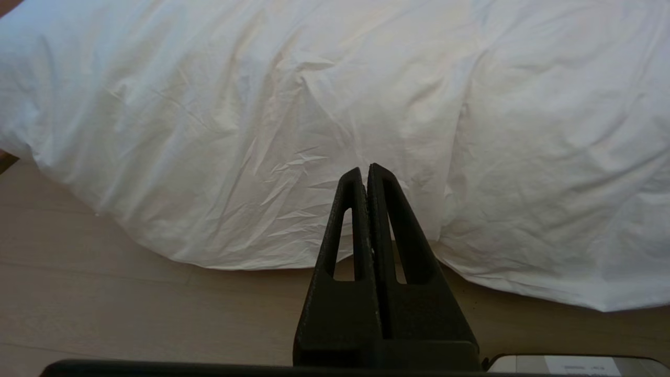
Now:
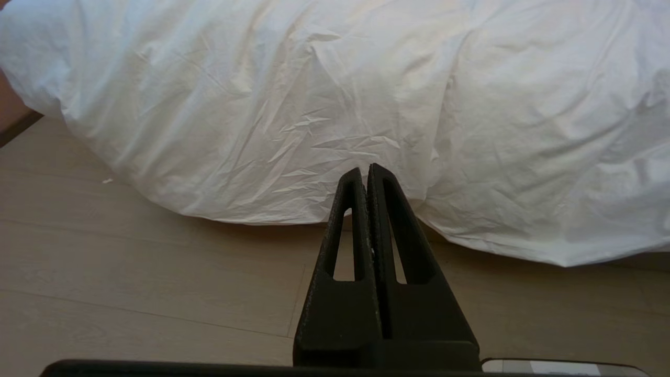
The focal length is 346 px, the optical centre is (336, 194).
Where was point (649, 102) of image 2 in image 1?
out of view
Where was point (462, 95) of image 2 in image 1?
[478, 126]
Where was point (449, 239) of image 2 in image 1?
[467, 278]
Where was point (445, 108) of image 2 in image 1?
[458, 140]
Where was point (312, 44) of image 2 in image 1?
[302, 74]
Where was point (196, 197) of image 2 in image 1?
[185, 243]
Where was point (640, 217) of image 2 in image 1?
out of view
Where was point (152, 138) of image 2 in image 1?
[133, 182]
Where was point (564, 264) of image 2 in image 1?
[602, 308]
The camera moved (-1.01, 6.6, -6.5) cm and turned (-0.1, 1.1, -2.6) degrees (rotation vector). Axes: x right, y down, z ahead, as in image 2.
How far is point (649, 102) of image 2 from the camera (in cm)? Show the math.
Match in image 1: out of view, so can't triangulate
Estimated depth ≈ 48.9 cm
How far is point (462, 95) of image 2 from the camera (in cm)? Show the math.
Match in image 1: (478, 126)
Lens distortion: small
Corrected for the turn = (478, 126) rotated by (0.1, -1.1, 2.6) degrees = (473, 132)
Disparity in y = 132 - 95 = 37 px
Pixels from centre = 132 - 194 = -62 px
Depth = (focal length × move down - pixels from centre × move ahead) / disparity = (346 × 6.6 - (-62) × (-6.5)) / 37 = (2283.6 - 403) / 37 = 1880.6 / 37 = 50.8 cm
